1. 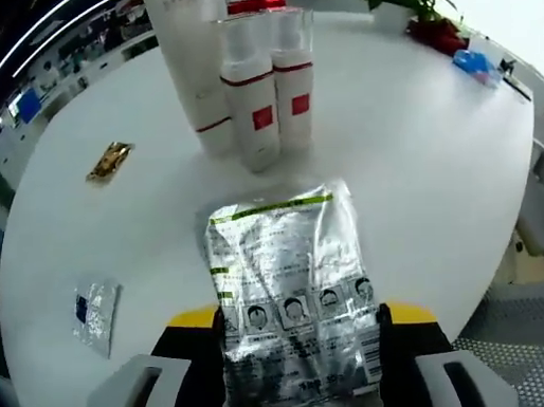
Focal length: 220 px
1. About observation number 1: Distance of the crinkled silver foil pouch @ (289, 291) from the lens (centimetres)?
12.4
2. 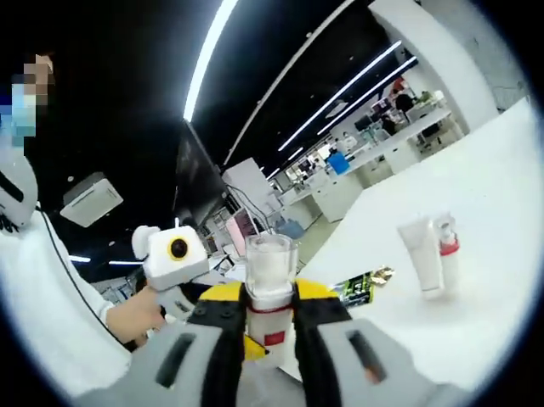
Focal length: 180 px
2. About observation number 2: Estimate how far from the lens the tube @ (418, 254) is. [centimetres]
20.1
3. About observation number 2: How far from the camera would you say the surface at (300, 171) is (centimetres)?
548.8
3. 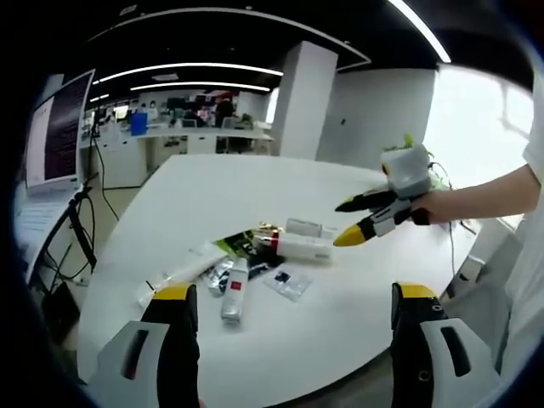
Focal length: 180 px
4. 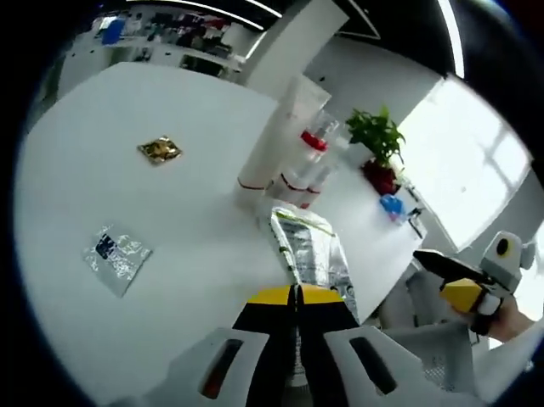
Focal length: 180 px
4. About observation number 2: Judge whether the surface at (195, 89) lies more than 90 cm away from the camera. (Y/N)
Y
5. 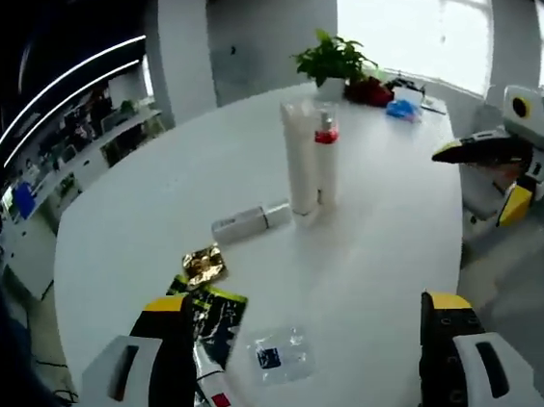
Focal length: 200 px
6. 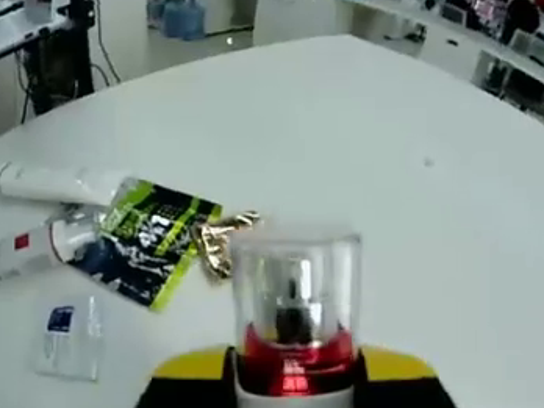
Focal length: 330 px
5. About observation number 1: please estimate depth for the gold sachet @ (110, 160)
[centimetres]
22.6
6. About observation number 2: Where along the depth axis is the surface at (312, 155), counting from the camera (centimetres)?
544.3
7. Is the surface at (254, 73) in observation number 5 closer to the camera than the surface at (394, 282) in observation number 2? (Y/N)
N
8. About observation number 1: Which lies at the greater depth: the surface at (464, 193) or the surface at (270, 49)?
surface at (464, 193)
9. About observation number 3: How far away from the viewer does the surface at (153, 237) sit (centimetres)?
30.6
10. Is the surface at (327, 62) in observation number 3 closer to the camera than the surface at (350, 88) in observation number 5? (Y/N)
N
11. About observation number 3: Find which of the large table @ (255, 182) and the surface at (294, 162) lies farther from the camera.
surface at (294, 162)
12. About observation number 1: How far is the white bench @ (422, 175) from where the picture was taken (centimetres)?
16.5
